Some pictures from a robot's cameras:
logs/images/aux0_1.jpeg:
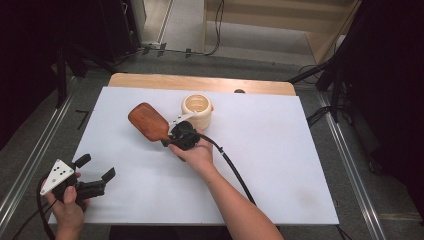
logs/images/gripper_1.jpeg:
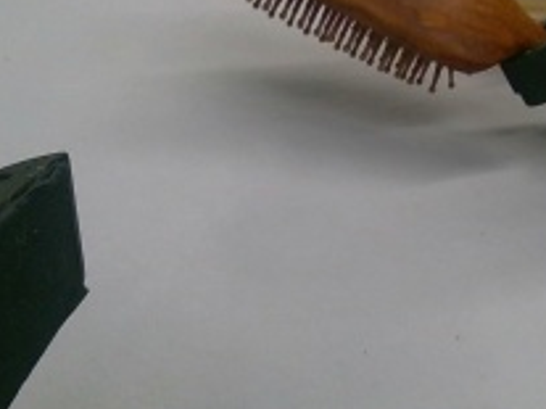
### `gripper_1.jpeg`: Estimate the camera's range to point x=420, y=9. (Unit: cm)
22.0 cm

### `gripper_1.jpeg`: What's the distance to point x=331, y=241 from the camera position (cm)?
20.1 cm

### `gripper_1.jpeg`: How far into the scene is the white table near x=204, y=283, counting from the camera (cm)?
18.1 cm

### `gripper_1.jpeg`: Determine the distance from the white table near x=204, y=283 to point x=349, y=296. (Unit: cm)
4.5 cm

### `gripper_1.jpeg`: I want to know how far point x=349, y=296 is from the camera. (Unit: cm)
18.2 cm

